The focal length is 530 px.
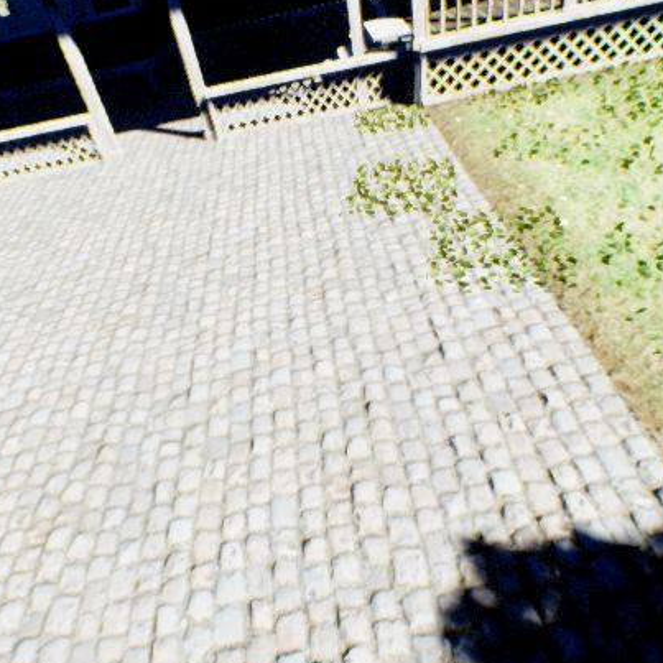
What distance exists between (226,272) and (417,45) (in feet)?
18.0

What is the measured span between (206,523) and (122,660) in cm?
101

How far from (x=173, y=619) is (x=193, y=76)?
880 cm

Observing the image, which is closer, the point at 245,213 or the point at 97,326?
the point at 97,326

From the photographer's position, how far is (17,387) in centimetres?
562

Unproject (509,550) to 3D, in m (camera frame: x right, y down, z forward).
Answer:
(1.19, 1.47, 3.73)

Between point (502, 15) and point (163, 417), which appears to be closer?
point (163, 417)

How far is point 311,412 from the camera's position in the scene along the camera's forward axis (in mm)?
4817

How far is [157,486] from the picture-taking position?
14.6ft

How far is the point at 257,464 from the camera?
4483 millimetres

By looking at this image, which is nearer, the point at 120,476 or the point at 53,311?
the point at 120,476

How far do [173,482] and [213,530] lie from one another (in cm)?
61

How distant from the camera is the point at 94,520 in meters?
4.30

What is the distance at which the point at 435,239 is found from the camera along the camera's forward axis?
6470 mm

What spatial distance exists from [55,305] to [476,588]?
5.88 m

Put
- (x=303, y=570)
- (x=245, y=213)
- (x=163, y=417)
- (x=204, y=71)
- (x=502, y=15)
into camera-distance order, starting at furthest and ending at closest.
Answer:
(x=204, y=71), (x=502, y=15), (x=245, y=213), (x=163, y=417), (x=303, y=570)

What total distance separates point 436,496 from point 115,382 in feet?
11.3

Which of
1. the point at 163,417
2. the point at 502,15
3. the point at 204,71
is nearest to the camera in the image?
the point at 163,417

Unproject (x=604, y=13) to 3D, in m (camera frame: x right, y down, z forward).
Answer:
(4.60, -5.40, 8.98)

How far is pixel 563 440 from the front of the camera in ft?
14.0

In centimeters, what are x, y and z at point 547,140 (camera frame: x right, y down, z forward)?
(319, -286, 795)

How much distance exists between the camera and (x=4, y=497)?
4582mm

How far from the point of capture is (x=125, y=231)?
7877 millimetres
